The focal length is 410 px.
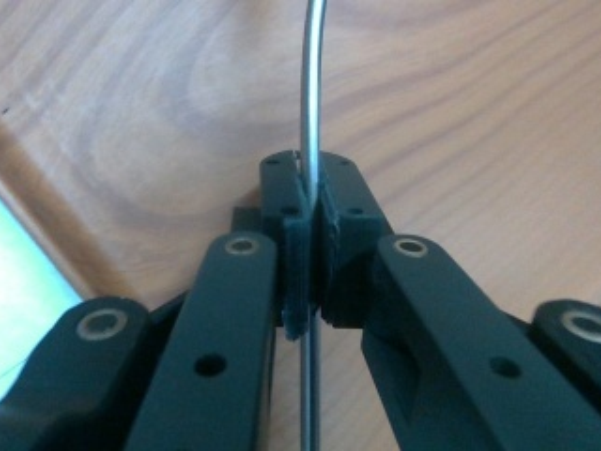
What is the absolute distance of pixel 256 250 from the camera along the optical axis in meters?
0.077

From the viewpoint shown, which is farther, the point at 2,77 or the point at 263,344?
the point at 2,77

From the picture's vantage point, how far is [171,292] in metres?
0.106

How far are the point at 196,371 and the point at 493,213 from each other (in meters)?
0.119

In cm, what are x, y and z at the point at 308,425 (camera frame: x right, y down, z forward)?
(0.2, 5.2, 10.6)

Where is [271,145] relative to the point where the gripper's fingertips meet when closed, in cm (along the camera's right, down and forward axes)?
(-0.6, -1.8, 0.6)

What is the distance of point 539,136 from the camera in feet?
0.478

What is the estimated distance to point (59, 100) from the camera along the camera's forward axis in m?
0.096

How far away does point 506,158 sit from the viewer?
0.141 meters

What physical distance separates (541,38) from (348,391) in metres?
0.135

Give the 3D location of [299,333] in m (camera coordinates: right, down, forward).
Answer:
(0.000, 0.025, 0.093)

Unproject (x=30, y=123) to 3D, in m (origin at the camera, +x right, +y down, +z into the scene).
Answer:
(-0.065, -0.025, 0.094)

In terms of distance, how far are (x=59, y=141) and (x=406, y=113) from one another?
0.098 metres

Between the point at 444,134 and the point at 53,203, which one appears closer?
the point at 53,203

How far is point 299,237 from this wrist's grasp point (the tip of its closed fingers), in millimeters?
25

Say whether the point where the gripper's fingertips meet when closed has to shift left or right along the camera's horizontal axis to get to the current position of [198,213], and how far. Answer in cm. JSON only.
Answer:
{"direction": "left", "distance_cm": 2.6}

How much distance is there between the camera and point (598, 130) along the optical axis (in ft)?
0.508

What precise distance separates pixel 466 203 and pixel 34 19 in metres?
0.132

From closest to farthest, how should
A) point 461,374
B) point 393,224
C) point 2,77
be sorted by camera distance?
point 461,374 → point 2,77 → point 393,224

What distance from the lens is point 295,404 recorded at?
0.118 metres

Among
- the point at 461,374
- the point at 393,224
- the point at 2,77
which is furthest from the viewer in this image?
the point at 393,224

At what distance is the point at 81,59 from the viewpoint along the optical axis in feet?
0.318

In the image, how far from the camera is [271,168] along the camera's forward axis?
10.4cm

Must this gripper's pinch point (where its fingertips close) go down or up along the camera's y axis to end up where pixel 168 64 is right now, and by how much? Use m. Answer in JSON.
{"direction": "up", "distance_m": 0.037}

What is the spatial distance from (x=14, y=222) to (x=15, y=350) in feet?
0.106

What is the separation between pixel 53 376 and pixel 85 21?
0.282 ft
